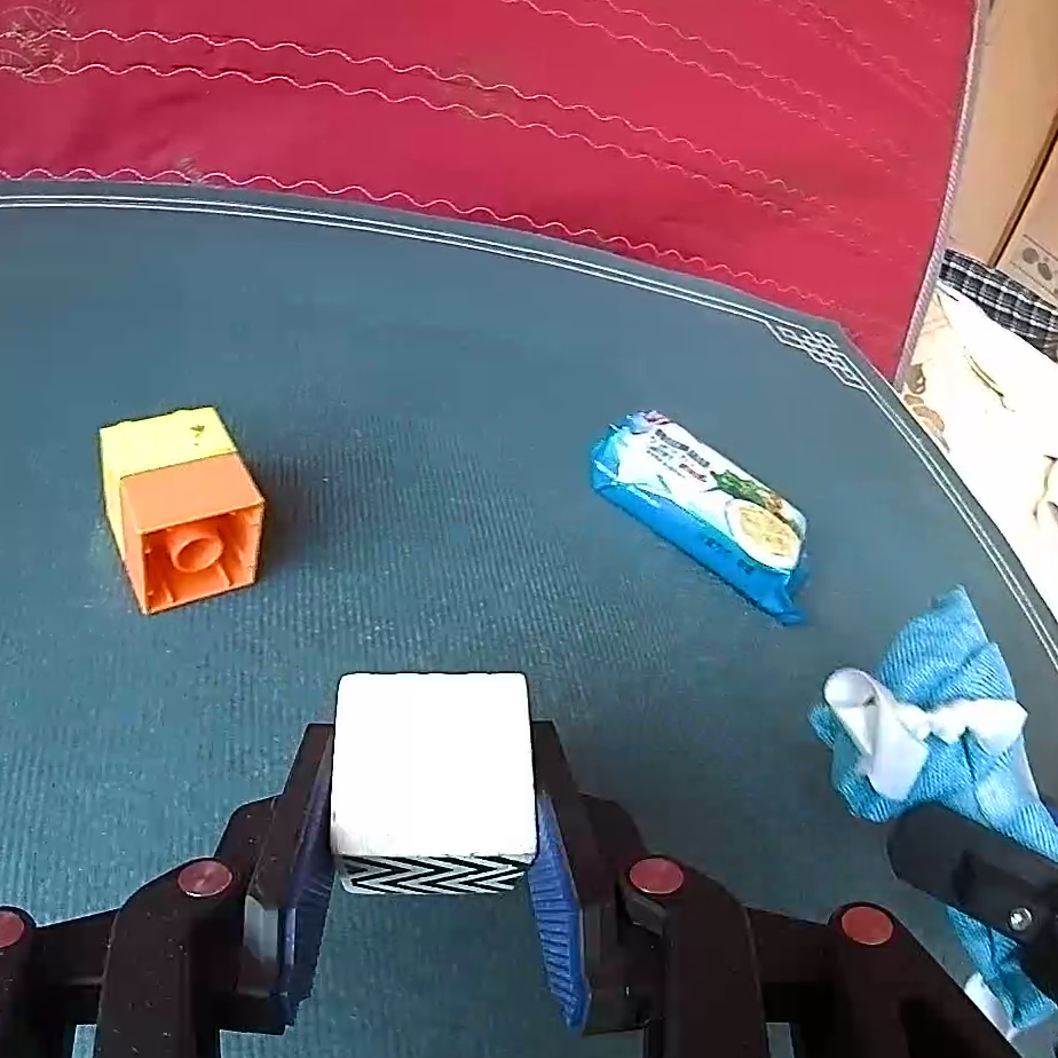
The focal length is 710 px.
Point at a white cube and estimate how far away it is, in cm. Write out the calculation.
Pixel: (434, 755)
Opposite edges: (332, 783), (533, 783)
Size in pixels = 533 − 332 = 201 px
True size ≈ 3.0 cm
Distance from the camera = focal length × true size / size in pixels = 710 × 3.0 / 201 = 10.6 cm
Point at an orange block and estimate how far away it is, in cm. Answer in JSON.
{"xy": [187, 512], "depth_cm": 15.5}
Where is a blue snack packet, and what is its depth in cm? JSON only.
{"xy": [650, 465], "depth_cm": 23.9}
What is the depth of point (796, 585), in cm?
24.8
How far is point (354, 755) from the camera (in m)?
0.11
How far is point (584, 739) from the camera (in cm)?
18.2
